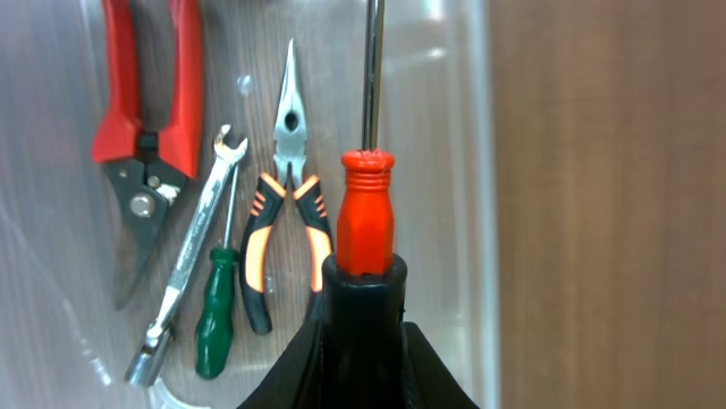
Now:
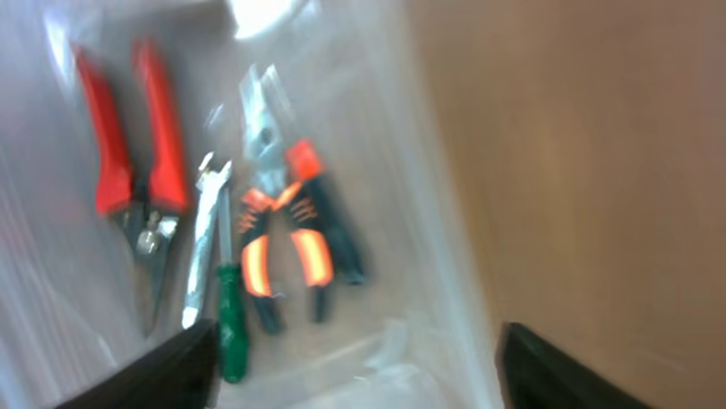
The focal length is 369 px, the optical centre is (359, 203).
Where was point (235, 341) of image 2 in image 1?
[217, 333]
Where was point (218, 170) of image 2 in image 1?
[232, 147]
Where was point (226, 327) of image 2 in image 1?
[209, 317]
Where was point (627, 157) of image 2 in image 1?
[654, 219]
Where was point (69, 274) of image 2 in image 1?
[46, 224]
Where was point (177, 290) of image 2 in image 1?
[162, 264]
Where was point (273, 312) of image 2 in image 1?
[265, 310]
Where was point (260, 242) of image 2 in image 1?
[263, 232]
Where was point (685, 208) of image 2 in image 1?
[699, 283]
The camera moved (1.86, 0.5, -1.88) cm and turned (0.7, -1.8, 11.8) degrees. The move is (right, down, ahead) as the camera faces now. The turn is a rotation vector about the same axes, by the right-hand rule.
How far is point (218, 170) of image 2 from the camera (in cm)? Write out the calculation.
Match in image 1: (232, 147)
Lens distortion: small
Without the rotation = (232, 147) rotated by (-0.7, 1.8, -11.8) degrees = (237, 178)
Disparity in x = 237 − 218 = 19 px
Pixels from centre = 237 − 359 = -122 px
Depth = (focal length × move right − pixels from centre × move ahead) / disparity = (369 × 1.86 − (-122) × (-1.88)) / 19 = (686.34 − 229.36) / 19 = 456.98 / 19 = 24.1 cm
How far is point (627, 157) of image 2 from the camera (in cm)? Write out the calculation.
Match in image 1: (654, 219)
Lens distortion: small
Without the rotation = (654, 219) rotated by (-0.7, 1.8, -11.8) degrees = (671, 161)
Disparity in x = 671 − 627 = 44 px
Pixels from centre = 671 − 359 = 312 px
Depth = (focal length × move right − pixels from centre × move ahead) / disparity = (369 × 1.86 − 312 × (-1.88)) / 44 = (686.34 − (-586.56)) / 44 = 1272.9 / 44 = 28.9 cm
